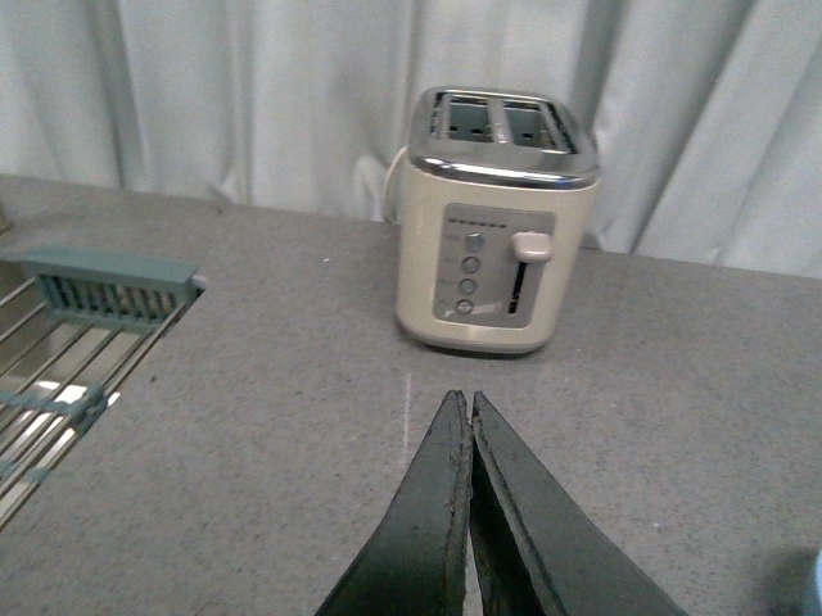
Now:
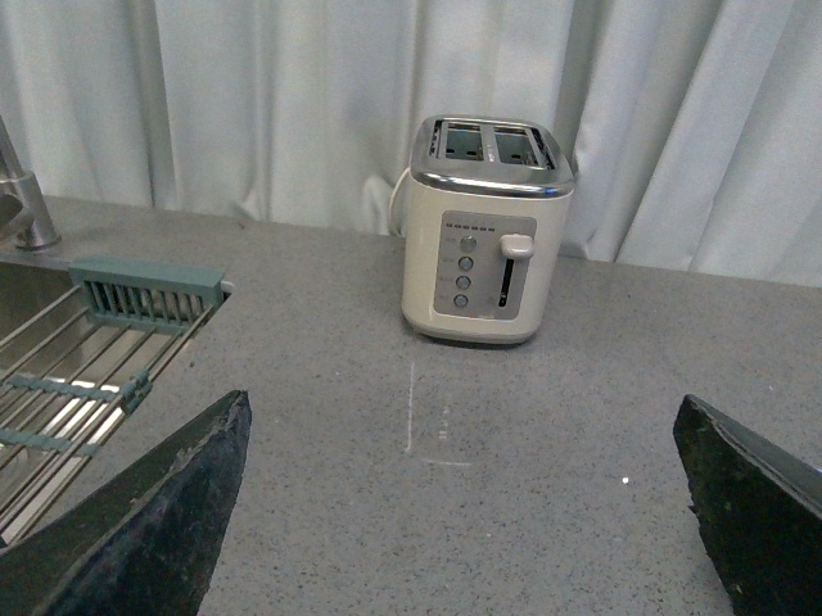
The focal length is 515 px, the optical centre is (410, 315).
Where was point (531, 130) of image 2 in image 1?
[546, 105]
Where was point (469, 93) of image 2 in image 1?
[474, 61]
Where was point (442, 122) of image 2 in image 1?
[444, 95]
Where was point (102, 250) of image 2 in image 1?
[60, 239]
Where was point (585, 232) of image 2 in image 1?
[601, 221]
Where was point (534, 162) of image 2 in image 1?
[552, 144]
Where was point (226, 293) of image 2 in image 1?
[199, 289]
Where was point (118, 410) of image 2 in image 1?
[70, 430]
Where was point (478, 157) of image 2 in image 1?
[485, 137]
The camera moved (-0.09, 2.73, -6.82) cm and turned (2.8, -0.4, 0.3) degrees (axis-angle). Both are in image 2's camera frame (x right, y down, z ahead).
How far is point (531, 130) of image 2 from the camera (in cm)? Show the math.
Same point in image 1: (546, 105)
Lens distortion: small
Corrected for the turn = (546, 105) rotated by (-2.8, 0.4, -0.3) degrees = (546, 133)
Shift in x = 546 − 531 = 15 px
Pixels from centre = 546 − 410 = 136 px
Depth = (focal length × move right − pixels from centre × move ahead) ÷ shift = (515 × (-0.09) − 136 × (-6.82)) ÷ 15 = (-46.35 − (-927.52)) ÷ 15 = 881.17 ÷ 15 = 58.7 cm
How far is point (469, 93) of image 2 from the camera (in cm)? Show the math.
Same point in image 1: (474, 61)
Lens distortion: small
Corrected for the turn = (474, 61) rotated by (-2.8, 0.4, -0.3) degrees = (475, 91)
Shift in x = 475 − 469 = 6 px, too small to triangulate
Estimated depth ≈ 63.4 cm
